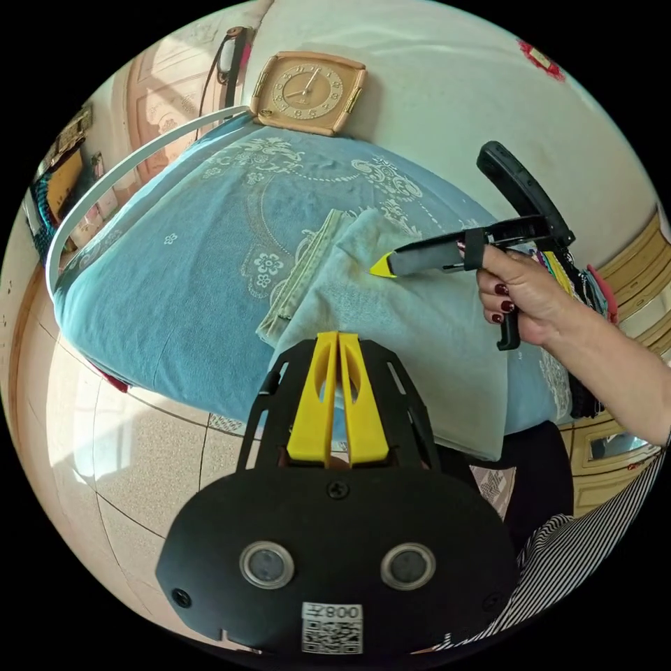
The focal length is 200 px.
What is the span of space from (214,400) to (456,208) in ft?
3.19

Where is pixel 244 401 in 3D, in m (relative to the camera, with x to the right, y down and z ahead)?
(-0.114, 0.073, 0.215)

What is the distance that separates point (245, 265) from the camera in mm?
266

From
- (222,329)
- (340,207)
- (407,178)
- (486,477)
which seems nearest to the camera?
(222,329)

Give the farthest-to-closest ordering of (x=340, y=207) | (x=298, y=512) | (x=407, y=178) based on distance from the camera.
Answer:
(x=407, y=178) → (x=340, y=207) → (x=298, y=512)

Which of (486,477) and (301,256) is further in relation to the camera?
(486,477)

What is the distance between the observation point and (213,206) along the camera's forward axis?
0.934 feet

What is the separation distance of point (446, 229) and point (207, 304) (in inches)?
25.98

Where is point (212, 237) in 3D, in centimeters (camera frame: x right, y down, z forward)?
(-21.1, -17.3, 26.2)

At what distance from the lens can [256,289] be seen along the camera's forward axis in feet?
0.85

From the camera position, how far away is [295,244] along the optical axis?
307mm

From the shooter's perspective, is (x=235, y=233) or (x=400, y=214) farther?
(x=400, y=214)

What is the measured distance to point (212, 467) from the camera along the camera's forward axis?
1.995 ft

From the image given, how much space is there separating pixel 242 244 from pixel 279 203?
143 mm

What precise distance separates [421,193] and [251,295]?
2.289 feet

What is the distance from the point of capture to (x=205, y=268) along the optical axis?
9.56 inches

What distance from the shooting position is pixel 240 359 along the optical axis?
22.2 centimetres

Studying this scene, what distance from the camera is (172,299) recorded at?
213 mm

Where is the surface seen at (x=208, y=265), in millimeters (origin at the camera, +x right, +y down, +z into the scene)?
(-197, -115, 246)

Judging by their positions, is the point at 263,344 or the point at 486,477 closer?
the point at 263,344

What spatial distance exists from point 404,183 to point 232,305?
703 mm

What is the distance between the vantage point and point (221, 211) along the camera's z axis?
0.941 ft

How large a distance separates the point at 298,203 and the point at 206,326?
314mm
